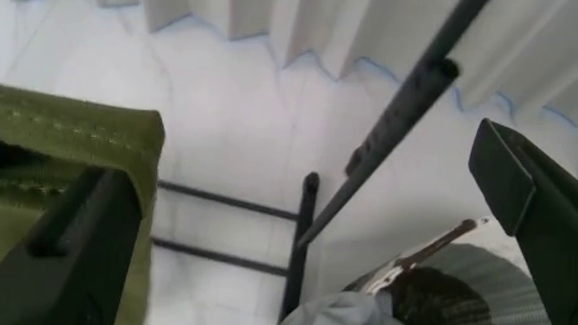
what's the real distance pixel 160,310 to pixel 111,24
Answer in centimetres. Round it. Just the number. 83
How far from the camera would you say pixel 248,142 is? Answer in centimetres. Round it. Just the number. 113
How far away from the viewer does pixel 349,10 sit? Answer in centimetres. Round it. Just the number. 106
